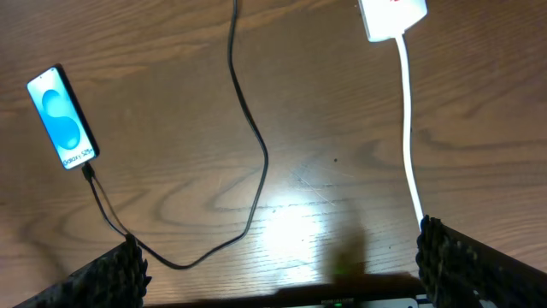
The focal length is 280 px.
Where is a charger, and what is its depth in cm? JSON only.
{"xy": [390, 15], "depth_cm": 30.8}
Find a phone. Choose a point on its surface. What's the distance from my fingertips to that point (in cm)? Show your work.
Where the fingertips would meet: pixel (270, 254), depth ≈ 9.5 cm
Phone: pixel (49, 89), depth ≈ 44.1 cm
Ahead = object depth − fingertip depth = 44.1 − 9.5 = 34.6 cm
Right of the fingertips ≈ -35.5 cm
Down from the fingertips ≈ -13.6 cm
Straight-line distance = √(ahead² + right² + down²) = √(34.6² + (-35.5)² + (-13.6)²) = 51.4 cm
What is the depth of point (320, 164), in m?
0.376
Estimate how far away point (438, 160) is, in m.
0.342
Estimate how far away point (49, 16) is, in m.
0.431
